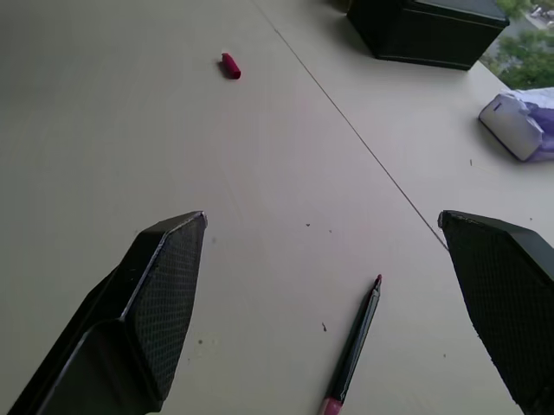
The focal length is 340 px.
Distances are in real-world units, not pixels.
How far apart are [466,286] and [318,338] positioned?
0.506 feet

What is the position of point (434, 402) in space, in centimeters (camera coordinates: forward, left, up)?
(22.1, -10.6, -12.9)

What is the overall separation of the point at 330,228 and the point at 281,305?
86 mm

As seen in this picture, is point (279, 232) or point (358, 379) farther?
point (279, 232)

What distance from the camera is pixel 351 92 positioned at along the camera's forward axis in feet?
1.451

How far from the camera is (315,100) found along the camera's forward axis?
1.341ft

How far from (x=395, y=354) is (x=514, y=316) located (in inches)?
7.33

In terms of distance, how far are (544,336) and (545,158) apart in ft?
1.580

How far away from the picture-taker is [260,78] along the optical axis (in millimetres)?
404

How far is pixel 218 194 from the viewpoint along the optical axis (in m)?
0.278

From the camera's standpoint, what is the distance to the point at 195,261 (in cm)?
9.5

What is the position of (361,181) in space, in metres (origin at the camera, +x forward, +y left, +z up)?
(0.341, -0.089, 0.025)

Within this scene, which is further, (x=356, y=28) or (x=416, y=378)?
(x=356, y=28)

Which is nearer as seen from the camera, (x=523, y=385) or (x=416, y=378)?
(x=523, y=385)

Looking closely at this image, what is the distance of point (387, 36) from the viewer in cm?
46.8

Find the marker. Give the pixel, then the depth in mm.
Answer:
[352,349], 222 mm

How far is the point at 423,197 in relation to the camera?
35.5cm

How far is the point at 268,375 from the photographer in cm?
20.4
